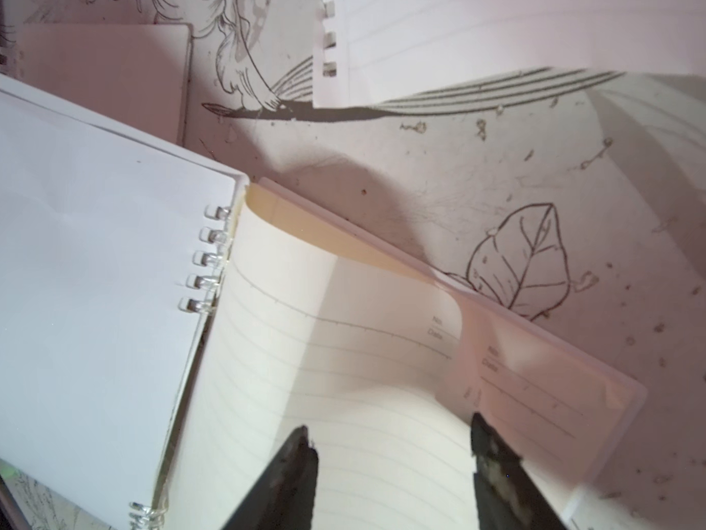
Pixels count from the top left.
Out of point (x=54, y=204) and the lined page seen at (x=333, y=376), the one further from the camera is point (x=54, y=204).
